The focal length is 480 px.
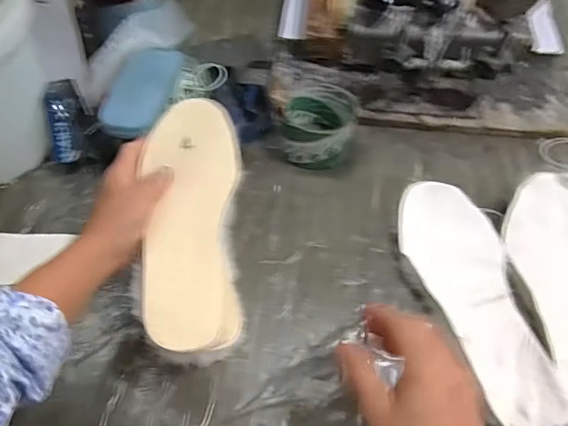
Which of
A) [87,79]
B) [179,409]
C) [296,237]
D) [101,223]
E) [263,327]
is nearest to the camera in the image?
[101,223]

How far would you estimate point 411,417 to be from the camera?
1.036ft

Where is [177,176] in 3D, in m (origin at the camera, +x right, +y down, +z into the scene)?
(-0.101, -0.035, 0.439)

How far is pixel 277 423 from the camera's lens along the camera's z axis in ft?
1.351

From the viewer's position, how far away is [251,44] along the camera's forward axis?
2.318 ft

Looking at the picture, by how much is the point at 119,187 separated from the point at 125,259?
63mm

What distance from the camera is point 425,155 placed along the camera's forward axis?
603 millimetres

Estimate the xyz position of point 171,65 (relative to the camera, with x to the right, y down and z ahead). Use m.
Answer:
(-0.137, -0.176, 0.565)

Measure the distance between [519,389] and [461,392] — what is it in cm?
14.2

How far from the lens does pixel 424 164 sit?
1.953ft

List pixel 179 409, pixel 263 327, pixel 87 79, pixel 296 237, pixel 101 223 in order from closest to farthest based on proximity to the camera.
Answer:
pixel 101 223
pixel 179 409
pixel 263 327
pixel 296 237
pixel 87 79

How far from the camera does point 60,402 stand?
0.399m

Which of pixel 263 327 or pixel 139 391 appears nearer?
pixel 139 391

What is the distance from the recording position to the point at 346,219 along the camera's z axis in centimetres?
55.0

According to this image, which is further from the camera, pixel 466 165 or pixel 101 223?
pixel 466 165

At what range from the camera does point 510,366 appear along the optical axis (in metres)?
0.447

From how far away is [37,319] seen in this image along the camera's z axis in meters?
0.303

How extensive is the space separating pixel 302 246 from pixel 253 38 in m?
0.356

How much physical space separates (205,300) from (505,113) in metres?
0.450

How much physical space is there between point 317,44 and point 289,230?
269 mm

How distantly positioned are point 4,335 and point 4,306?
0.79 inches

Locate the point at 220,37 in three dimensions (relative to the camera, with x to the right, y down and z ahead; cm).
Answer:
(-10.1, -26.5, 72.9)

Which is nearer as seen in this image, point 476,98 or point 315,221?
point 315,221
